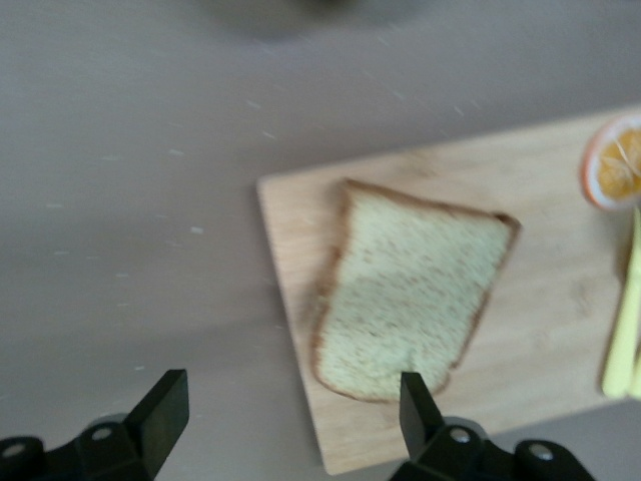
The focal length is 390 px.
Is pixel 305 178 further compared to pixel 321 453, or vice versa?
pixel 321 453

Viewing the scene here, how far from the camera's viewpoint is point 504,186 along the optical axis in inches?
9.70

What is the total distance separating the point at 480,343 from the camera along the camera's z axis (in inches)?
11.21

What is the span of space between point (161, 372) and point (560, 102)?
32.0 cm

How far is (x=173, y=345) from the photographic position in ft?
0.863

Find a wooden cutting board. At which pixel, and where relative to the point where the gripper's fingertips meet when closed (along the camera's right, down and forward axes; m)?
(561, 320), offset (0.188, -0.002, 0.122)

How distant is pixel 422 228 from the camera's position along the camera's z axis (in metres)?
0.236

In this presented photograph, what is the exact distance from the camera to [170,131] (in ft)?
0.726

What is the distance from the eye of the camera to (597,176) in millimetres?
248

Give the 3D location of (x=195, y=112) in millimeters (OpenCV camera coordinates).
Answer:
(-72, -74, 220)

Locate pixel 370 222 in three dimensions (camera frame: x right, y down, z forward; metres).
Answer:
(0.028, -0.011, 0.230)

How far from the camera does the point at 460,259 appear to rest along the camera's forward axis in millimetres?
245

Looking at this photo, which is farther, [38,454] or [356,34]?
[356,34]

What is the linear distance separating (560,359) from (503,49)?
0.231 metres

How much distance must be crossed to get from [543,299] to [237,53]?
0.856 ft

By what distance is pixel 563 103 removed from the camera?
0.808 feet

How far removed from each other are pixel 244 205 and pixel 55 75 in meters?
0.121

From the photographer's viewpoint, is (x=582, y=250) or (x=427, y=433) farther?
(x=582, y=250)
